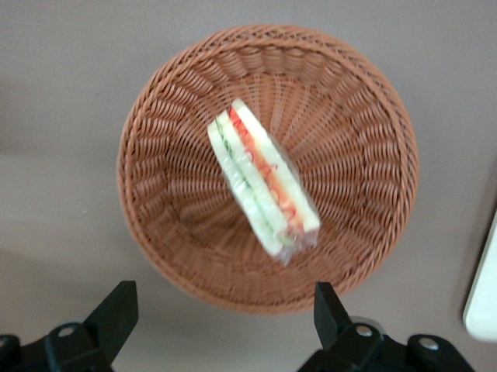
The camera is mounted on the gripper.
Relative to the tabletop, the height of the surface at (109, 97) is 0 millimetres.
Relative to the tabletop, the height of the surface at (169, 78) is 58 millimetres.
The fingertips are 195 millimetres off the tabletop.
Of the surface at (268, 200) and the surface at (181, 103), the surface at (268, 200) is higher.
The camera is 338 millimetres above the tabletop.
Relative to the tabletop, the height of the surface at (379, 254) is 56 millimetres.
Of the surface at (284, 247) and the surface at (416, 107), the surface at (284, 247) is higher.
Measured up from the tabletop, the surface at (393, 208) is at 53 millimetres.
